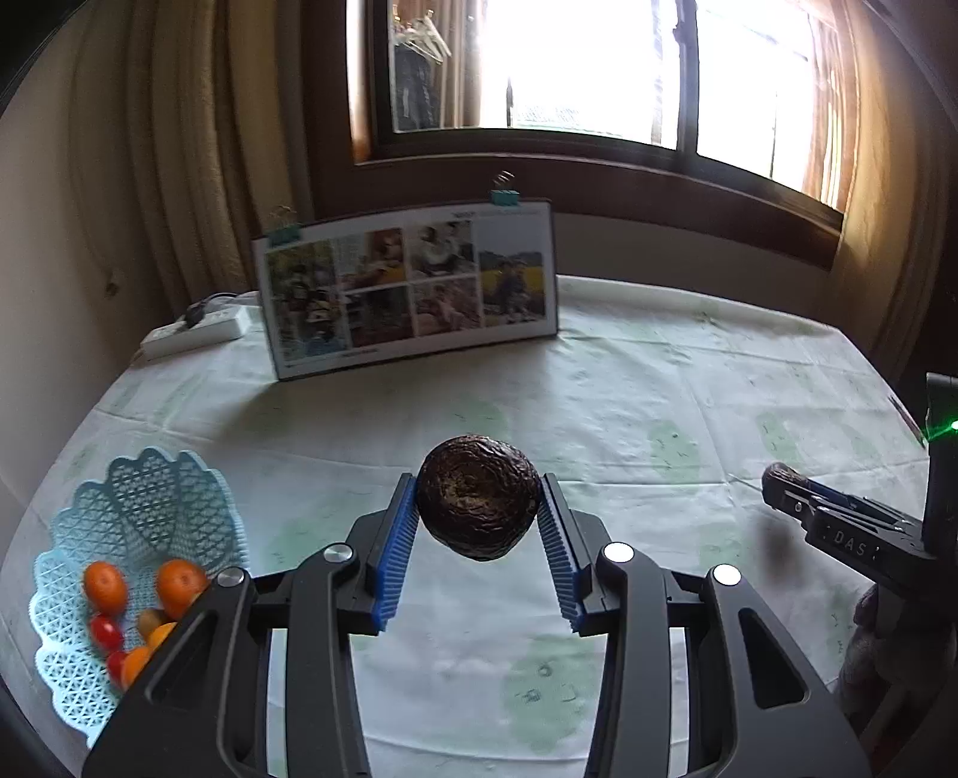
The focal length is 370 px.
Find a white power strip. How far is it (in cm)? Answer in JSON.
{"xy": [224, 325], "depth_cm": 39.1}
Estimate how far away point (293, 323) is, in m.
0.313
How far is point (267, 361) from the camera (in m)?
0.358
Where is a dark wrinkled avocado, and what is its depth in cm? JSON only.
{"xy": [477, 487], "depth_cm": 11.1}
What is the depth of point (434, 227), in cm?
31.4
